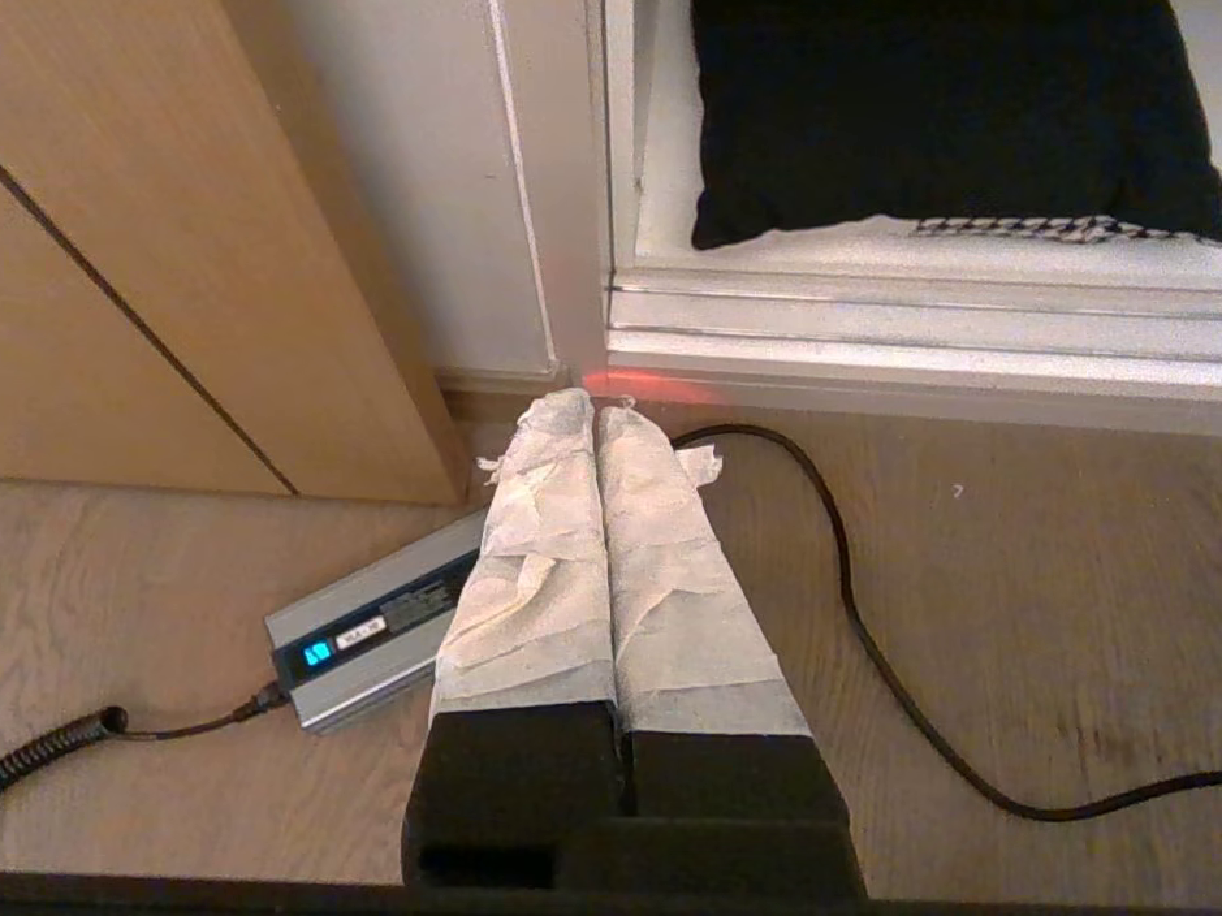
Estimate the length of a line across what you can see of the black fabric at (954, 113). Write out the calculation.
Real size: about 40.2 cm
Opposite edges: (706, 113), (1201, 113)
Apparent size = 1201 - 706 = 495 px
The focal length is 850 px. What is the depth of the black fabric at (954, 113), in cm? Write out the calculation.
Distance from the camera = focal length * real size / apparent size = 850 * 40.2 / 495 = 69.0 cm
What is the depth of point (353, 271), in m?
0.472
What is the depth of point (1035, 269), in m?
0.747
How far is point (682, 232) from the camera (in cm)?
80.9
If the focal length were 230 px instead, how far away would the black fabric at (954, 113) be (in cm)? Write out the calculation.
Distance from the camera = focal length * real size / apparent size = 230 * 40.2 / 495 = 18.7 cm
